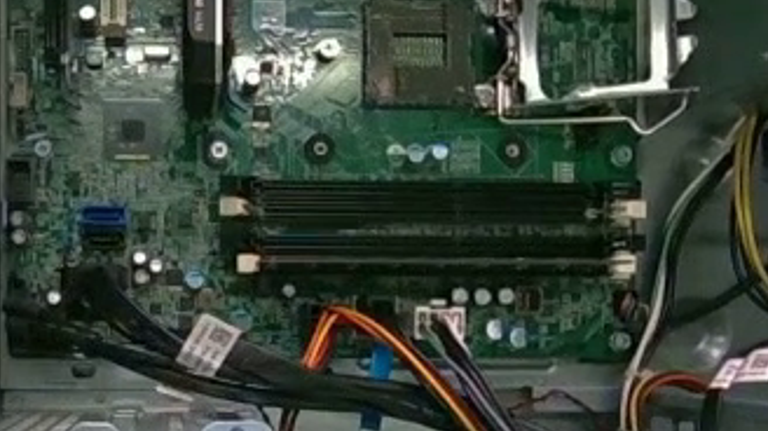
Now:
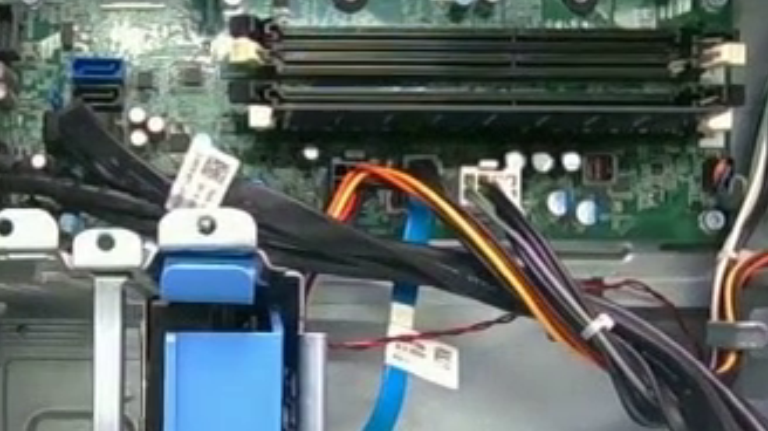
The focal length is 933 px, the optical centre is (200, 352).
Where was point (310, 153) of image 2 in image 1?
[288, 290]
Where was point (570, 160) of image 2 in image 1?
[505, 295]
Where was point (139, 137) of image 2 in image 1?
[141, 276]
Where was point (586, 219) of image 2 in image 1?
[518, 341]
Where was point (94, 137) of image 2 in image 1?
[116, 301]
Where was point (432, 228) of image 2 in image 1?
[391, 361]
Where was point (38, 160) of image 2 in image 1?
[53, 296]
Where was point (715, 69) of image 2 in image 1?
[622, 219]
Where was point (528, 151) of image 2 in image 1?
[470, 286]
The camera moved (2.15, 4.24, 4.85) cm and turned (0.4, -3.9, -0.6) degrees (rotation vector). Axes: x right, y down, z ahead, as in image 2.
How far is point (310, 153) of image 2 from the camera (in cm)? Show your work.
In image 1: (288, 290)
Lens distortion: small
With the camera's turn undone = (288, 290) rotated by (-0.4, 3.9, 0.6) degrees = (353, 297)
Shift in y = 297 − 153 = 144 px
Pixels from centre = 297 − 352 = -55 px
Depth = (focal length × move down − pixels from centre × move ahead) / shift = (933 × 4.24 − (-55) × 4.85) / 144 = (3955.92 − (-266.75)) / 144 = 4222.67 / 144 = 29.3 cm
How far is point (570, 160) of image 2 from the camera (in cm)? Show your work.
In image 1: (505, 295)
Lens distortion: small
With the camera's turn undone = (505, 295) rotated by (-0.4, 3.9, 0.6) degrees = (577, 304)
Shift in y = 304 − 160 = 144 px
Pixels from centre = 304 − 352 = -48 px
Depth = (focal length × move down − pixels from centre × move ahead) / shift = (933 × 4.24 − (-48) × 4.85) / 144 = (3955.92 − (-232.8)) / 144 = 4188.72 / 144 = 29.1 cm
